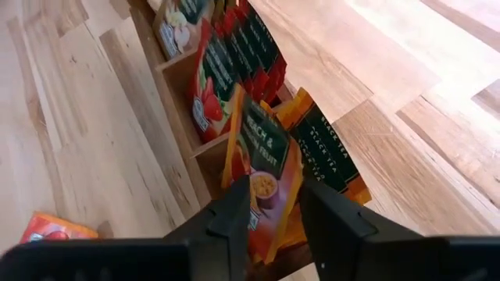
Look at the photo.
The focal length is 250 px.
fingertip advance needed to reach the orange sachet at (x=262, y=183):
0.3 in
